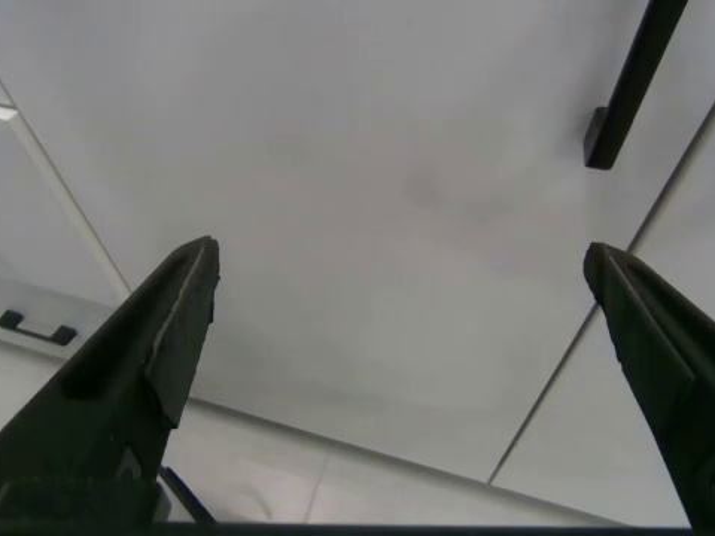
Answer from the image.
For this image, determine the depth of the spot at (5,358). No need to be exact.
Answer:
It's 33in away.
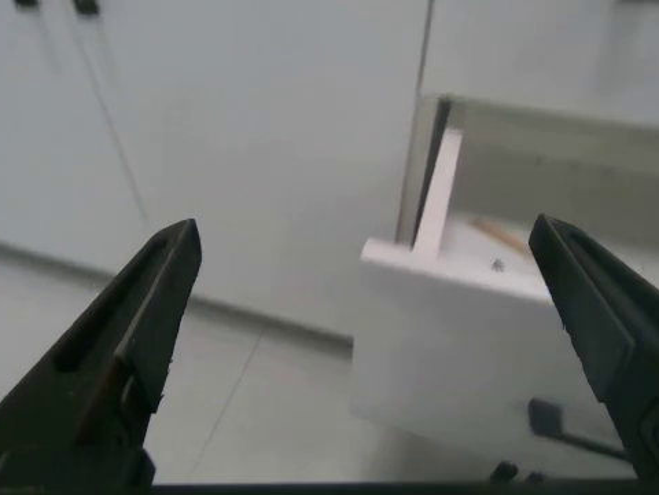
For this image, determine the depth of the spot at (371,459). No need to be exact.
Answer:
It's 28in away.
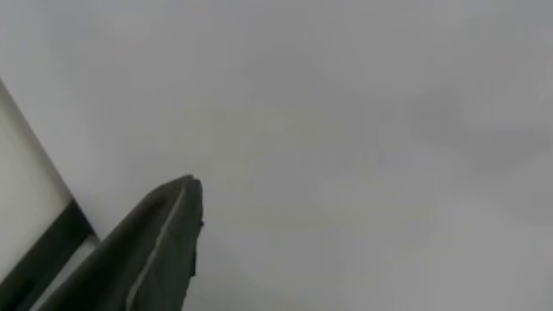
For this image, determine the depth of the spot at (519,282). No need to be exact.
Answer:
It's 14in away.
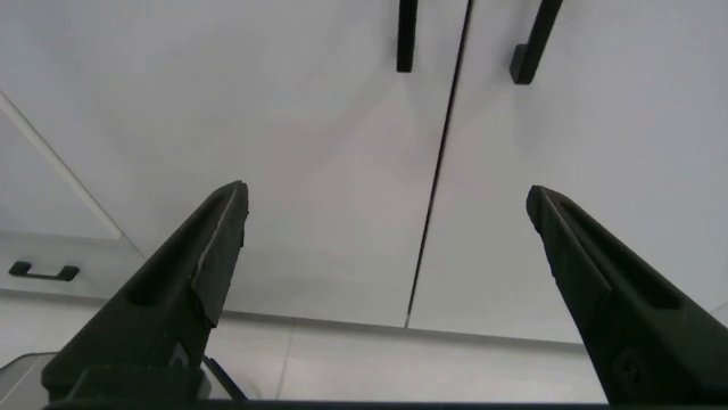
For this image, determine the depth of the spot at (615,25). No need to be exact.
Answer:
It's 9in away.
